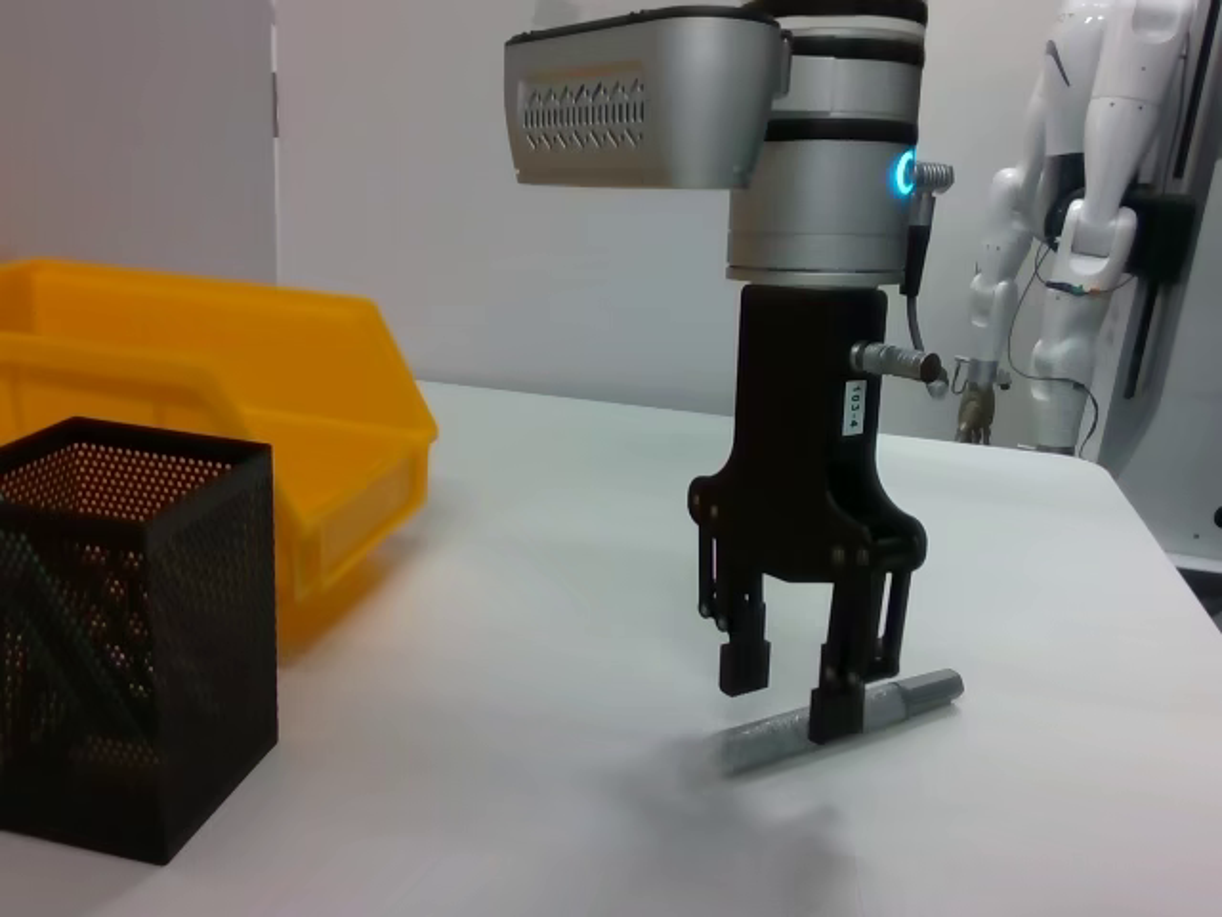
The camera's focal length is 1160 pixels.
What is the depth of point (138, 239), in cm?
68.6
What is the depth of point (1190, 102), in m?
1.80
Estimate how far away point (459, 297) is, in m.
0.86
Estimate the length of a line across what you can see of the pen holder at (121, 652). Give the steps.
True size ≈ 13.4 cm
Edge pixels: (139, 426), (139, 860)
Size in the image = 860 − 426 = 434 px
